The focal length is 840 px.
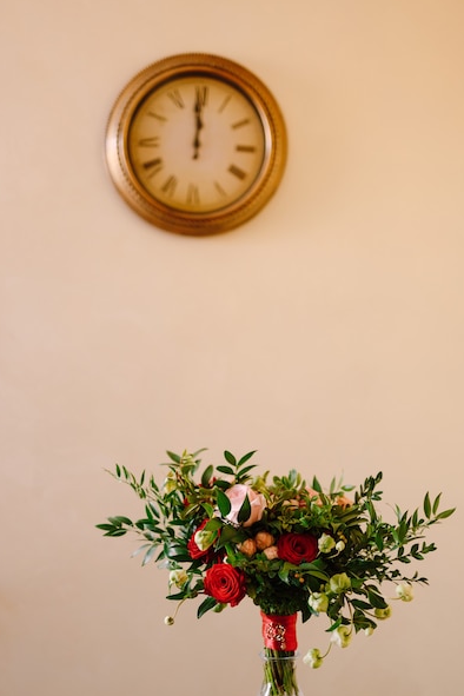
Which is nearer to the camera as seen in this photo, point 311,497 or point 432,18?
point 311,497

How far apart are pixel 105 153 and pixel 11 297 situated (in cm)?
50

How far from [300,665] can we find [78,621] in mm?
647

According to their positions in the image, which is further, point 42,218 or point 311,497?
point 42,218

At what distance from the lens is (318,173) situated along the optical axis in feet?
8.57

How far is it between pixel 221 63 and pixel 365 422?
1.17 m

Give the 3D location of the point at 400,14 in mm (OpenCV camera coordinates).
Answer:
(548, -1081, 2717)

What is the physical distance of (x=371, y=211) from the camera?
2.64m

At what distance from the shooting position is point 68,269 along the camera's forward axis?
243 centimetres

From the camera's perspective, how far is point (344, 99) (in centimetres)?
265

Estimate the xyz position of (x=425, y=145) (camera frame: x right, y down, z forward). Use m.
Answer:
(0.62, -0.65, 2.70)

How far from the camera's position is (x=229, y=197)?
252cm

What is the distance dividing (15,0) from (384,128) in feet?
3.90

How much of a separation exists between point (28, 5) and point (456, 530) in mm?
2041

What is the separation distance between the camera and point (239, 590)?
51.8 inches

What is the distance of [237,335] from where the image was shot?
2.52 metres

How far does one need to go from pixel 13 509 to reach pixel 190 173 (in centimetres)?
110

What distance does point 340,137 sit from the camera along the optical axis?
8.66 ft

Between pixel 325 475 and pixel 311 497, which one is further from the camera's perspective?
pixel 325 475

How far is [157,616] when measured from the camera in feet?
7.79

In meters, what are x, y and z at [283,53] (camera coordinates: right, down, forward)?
(0.16, -0.92, 2.62)
